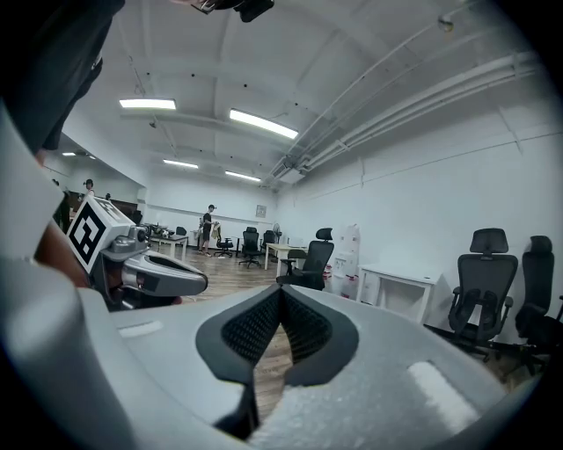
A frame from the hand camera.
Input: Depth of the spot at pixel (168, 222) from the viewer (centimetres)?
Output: Around 432.1 centimetres.
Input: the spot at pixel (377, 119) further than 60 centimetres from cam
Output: Yep.
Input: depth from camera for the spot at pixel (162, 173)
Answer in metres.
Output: Around 4.145 metres.
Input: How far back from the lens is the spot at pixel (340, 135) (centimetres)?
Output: Around 249.4 centimetres.
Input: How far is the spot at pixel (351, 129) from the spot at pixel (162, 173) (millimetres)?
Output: Around 6569 millimetres.
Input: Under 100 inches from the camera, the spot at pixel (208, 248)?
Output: Nope.
